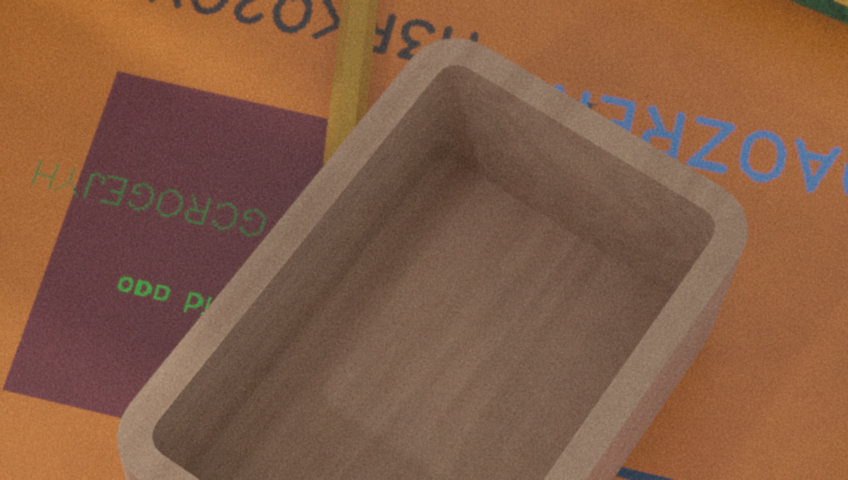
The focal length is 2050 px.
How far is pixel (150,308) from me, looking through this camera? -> 46.0cm
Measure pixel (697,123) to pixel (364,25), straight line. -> 8.2cm
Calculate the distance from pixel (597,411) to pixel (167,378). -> 8.5cm
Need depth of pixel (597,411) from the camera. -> 40.4cm
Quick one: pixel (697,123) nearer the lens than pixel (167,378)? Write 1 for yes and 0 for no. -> 0
